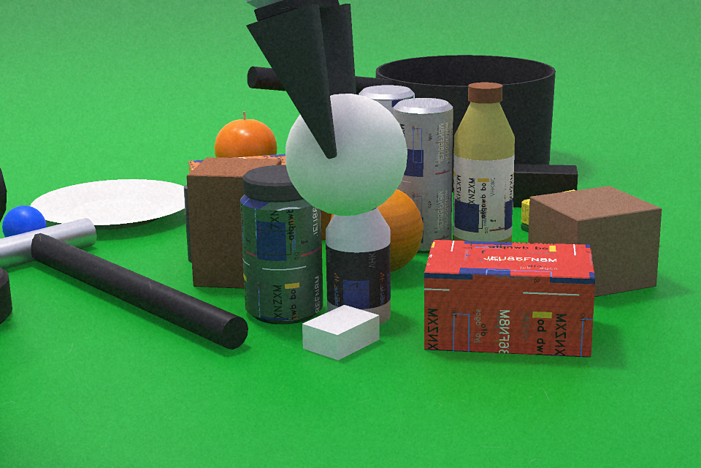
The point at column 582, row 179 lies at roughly one hundred twenty-nine centimetres from the camera.
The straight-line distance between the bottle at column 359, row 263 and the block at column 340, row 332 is seven centimetres.
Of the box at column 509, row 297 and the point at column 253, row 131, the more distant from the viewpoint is the point at column 253, row 131.
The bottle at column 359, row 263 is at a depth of eighty-eight centimetres.
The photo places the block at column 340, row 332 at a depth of eighty-three centimetres.
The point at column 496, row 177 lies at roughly one hundred two centimetres from the camera.
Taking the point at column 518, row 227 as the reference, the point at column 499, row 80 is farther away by twenty-six centimetres.
